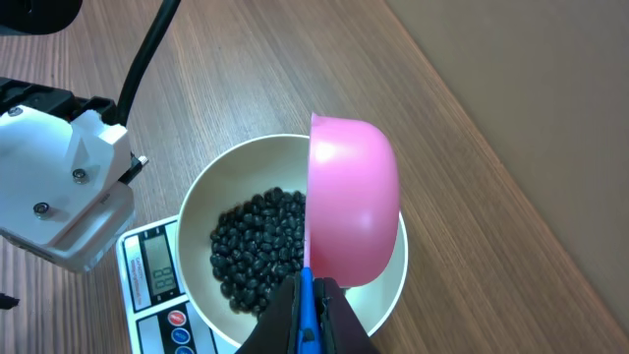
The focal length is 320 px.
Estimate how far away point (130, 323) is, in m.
0.26
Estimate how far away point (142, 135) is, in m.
0.36
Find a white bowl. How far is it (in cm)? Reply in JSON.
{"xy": [262, 163], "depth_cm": 27.9}
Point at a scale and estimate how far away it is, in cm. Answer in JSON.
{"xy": [169, 329], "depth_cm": 25.7}
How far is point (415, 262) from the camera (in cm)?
34.4
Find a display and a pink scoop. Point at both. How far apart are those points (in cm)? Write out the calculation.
Display: pixel (155, 246), depth ≈ 28.6 cm
Pink scoop: pixel (352, 201), depth ≈ 11.6 cm
Gap in the image plane ≈ 16.4 cm
Depth gap = 28.6 − 11.6 = 17.0 cm
Straight-line distance = √(gap in the image plane² + depth gap²) = √(16.4² + 17.0²) = 23.6 cm
